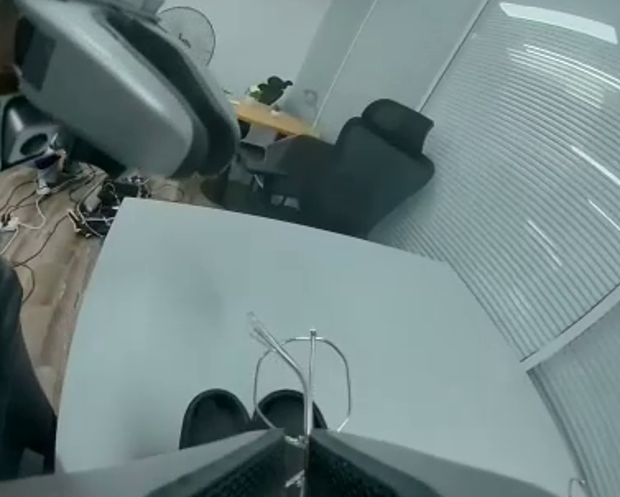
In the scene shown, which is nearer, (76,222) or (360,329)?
(360,329)

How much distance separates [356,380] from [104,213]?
1486 mm

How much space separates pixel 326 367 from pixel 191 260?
0.246 meters

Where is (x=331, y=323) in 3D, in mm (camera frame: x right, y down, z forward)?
(33, 113, 365)

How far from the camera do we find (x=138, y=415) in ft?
0.541

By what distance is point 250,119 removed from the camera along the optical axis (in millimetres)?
1388

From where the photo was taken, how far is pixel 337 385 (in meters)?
0.281

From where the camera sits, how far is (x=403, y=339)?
1.336 feet

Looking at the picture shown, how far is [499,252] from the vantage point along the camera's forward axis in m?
0.720

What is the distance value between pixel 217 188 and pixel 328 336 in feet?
5.499

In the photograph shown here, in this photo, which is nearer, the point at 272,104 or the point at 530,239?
the point at 530,239

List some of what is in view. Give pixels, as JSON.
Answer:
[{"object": "wire glasses", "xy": [306, 369]}]

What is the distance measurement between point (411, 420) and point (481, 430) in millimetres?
172

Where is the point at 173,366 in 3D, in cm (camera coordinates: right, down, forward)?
(-14.4, 11.8, 21.8)

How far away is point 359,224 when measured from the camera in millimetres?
1105

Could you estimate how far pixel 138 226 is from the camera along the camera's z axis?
35.2 cm

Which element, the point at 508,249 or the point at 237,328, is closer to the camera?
the point at 237,328

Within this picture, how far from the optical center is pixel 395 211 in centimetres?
115.7
